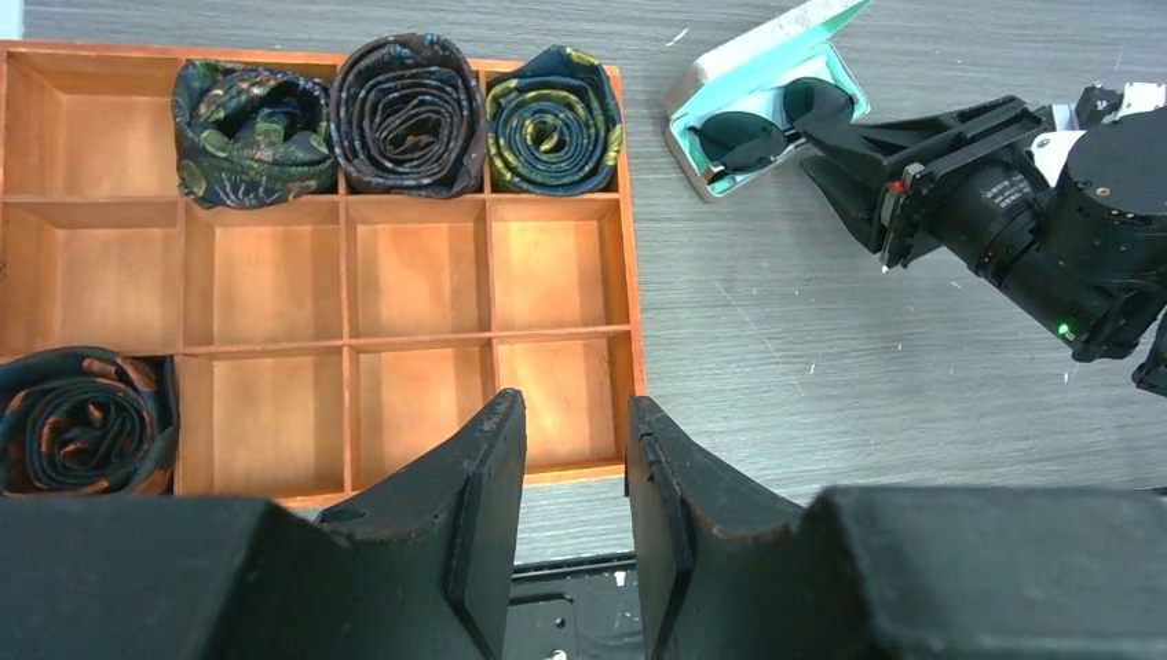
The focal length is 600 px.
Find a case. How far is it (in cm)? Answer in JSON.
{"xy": [350, 310], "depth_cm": 34.3}
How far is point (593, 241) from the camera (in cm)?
41.2
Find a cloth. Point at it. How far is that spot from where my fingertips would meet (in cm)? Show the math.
Where the fingertips would meet: at (573, 405), depth ≈ 14.9 cm
Cloth: at (253, 147), depth ≈ 30.0 cm
Ahead = object depth - fingertip depth = 30.0 - 14.9 = 15.1 cm
Right of the fingertips ≈ -16.5 cm
Down from the fingertips ≈ -11.2 cm
Total distance = √(ahead² + right² + down²) = √(15.1² + (-16.5)² + (-11.2)²) = 25.0 cm
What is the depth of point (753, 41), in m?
0.366
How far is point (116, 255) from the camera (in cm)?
35.0
